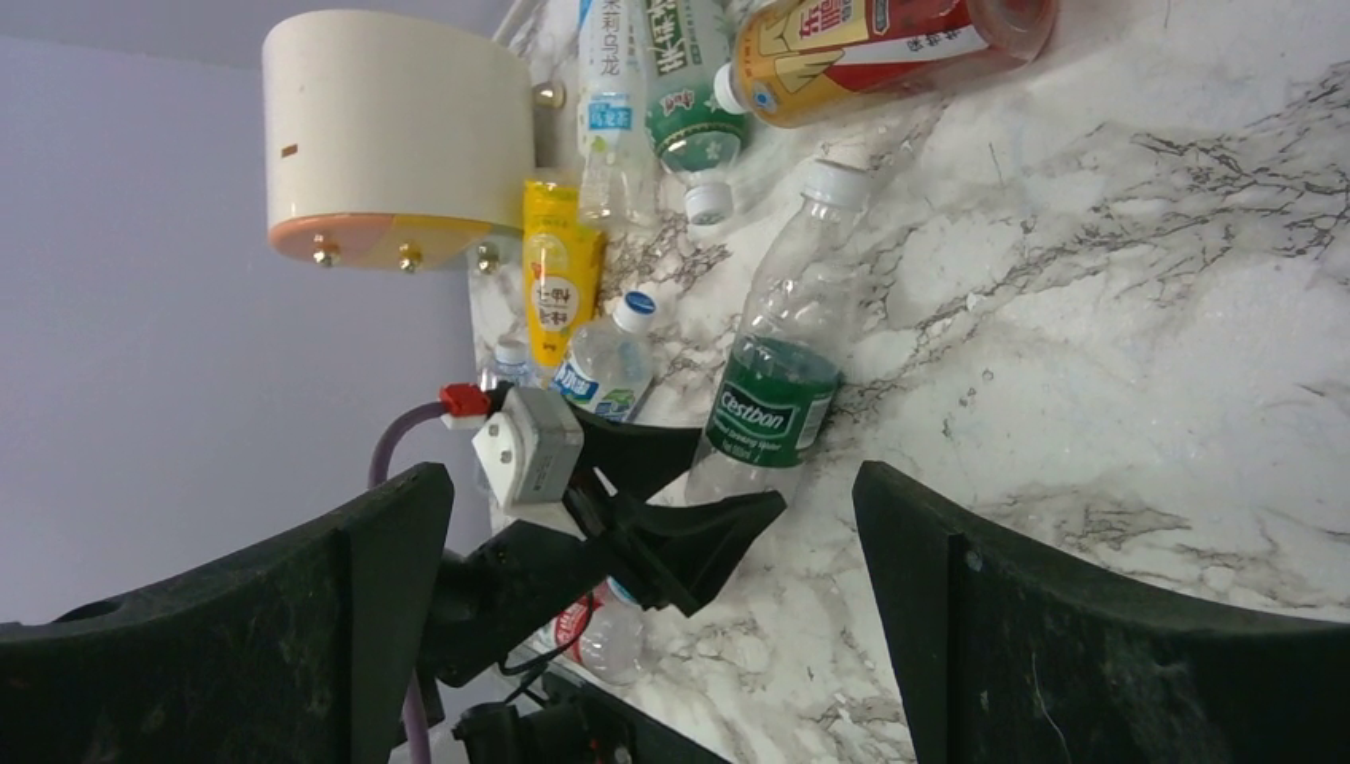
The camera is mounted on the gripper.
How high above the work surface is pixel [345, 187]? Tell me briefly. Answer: It's 20.7 centimeters up.
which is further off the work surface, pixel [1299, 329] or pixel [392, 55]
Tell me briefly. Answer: Pixel [392, 55] is higher.
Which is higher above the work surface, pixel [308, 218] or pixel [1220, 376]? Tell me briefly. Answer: It's pixel [308, 218].
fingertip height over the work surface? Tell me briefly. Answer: The tips are 23.3 centimeters up.
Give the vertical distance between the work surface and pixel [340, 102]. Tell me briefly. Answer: Its height is 20.6 centimeters.
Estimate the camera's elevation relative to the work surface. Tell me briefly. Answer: The camera is at 31.2 centimeters.
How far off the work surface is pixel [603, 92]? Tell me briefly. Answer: It's 5.6 centimeters up.
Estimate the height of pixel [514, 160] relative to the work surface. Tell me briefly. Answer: Its height is 6.1 centimeters.
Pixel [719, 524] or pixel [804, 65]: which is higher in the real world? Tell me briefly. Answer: It's pixel [719, 524].
